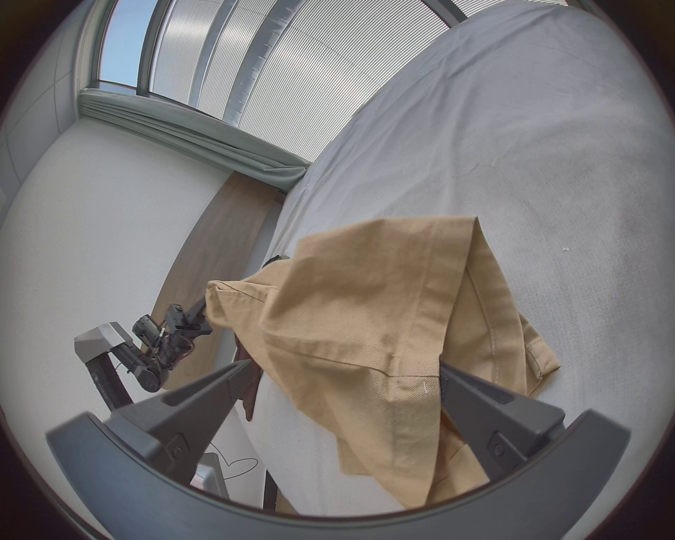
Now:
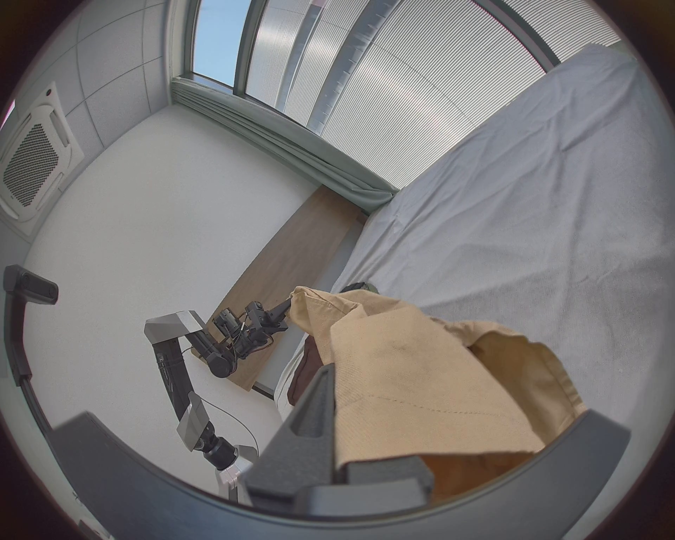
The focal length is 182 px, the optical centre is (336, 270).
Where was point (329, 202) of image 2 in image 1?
[243, 188]
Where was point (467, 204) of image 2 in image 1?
[360, 152]
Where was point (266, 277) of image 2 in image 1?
[189, 278]
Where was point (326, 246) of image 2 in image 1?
[246, 232]
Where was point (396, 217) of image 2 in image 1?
[307, 187]
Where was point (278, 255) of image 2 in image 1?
[198, 252]
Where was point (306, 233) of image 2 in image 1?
[223, 223]
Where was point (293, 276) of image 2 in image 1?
[217, 271]
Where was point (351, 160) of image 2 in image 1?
[259, 139]
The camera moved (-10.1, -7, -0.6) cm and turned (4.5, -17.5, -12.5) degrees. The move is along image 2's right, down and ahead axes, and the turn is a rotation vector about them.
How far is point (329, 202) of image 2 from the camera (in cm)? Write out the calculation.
In image 1: (243, 188)
Lens distortion: too large to triangulate
Estimated depth ≈ 137.8 cm
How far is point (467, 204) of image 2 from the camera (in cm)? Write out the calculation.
In image 1: (360, 152)
Lens distortion: too large to triangulate
Estimated depth ≈ 42.3 cm
